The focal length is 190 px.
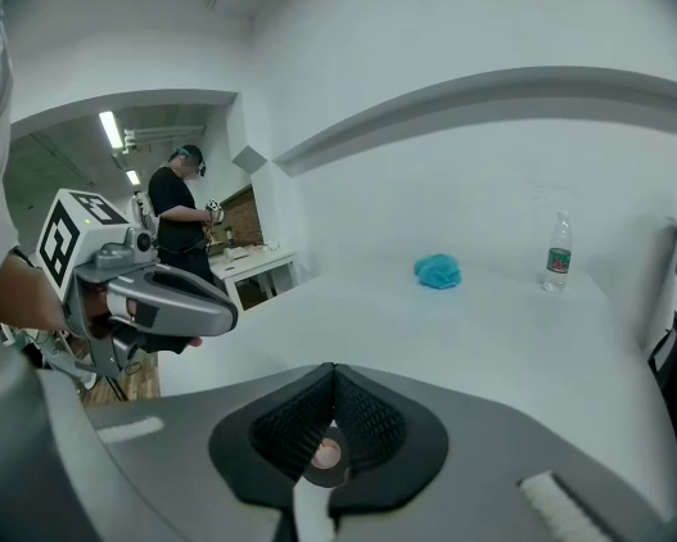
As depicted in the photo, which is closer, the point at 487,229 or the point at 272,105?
the point at 487,229

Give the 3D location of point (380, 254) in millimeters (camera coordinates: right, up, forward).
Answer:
(255, 97, 1151)

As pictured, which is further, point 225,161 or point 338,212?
point 225,161

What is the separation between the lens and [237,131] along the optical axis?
1.28 metres

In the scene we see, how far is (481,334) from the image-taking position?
13.30 inches

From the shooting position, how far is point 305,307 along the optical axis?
57.6 centimetres

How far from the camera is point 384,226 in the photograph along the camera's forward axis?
3.508ft

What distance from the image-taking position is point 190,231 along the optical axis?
3.529 ft

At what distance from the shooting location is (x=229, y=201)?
8.586 feet

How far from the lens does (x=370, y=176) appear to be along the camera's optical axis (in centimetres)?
102.4

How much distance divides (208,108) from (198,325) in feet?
12.57

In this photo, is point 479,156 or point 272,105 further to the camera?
point 272,105

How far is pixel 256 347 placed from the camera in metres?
0.42

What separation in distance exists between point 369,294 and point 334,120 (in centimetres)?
94.1

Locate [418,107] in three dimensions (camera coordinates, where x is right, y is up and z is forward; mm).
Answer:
(374, 766, 713)

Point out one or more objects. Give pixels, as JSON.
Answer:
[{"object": "person", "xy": [181, 217]}]

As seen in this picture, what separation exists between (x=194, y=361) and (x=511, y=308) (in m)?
0.78

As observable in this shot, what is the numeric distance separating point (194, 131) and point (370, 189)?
11.486 ft
